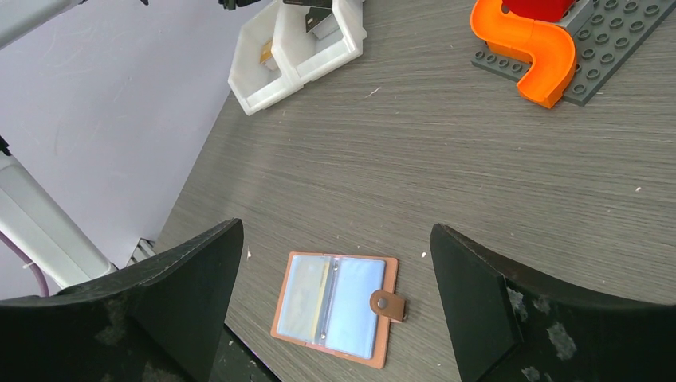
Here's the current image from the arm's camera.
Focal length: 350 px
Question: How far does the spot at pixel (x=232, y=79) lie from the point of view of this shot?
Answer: Approximately 0.588 metres.

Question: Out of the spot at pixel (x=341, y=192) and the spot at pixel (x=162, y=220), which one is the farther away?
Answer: The spot at pixel (x=162, y=220) lies farther out.

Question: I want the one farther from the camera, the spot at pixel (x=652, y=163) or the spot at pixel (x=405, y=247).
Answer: The spot at pixel (x=405, y=247) lies farther out.

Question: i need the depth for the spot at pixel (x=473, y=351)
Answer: Estimated at 0.104 metres.

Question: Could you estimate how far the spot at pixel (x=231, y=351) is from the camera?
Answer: Roughly 0.455 metres from the viewpoint.

